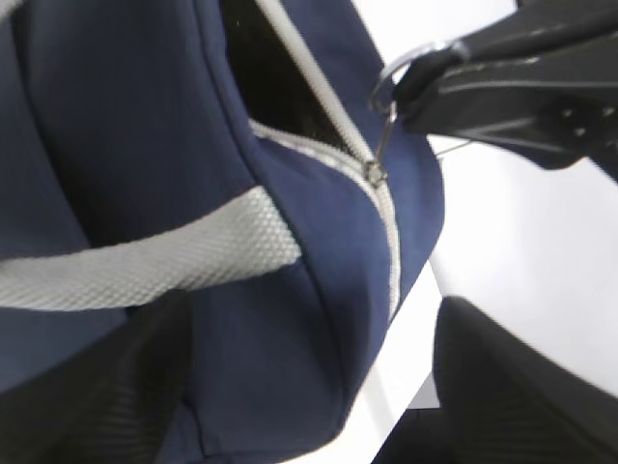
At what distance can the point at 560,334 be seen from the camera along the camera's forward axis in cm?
72.1

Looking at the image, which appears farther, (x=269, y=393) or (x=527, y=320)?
(x=527, y=320)

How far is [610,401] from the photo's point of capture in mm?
74

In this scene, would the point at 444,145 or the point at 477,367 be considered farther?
the point at 444,145

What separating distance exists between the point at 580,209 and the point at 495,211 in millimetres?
110

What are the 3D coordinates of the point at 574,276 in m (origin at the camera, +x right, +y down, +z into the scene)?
(0.383, 0.088, 0.694)

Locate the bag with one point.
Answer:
(116, 126)

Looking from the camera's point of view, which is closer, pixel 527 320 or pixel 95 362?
pixel 95 362

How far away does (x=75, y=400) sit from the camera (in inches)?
2.69

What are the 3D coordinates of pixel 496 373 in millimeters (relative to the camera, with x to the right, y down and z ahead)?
(35, 29, 88)

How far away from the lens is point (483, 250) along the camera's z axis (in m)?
0.739

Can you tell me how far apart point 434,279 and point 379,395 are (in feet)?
0.857

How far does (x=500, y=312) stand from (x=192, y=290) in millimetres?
724

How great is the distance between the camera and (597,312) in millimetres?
690

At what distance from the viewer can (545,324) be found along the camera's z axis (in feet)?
2.386

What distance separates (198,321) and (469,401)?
0.069m

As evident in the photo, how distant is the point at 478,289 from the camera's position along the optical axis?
2.469 ft

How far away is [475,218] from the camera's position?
73.3cm
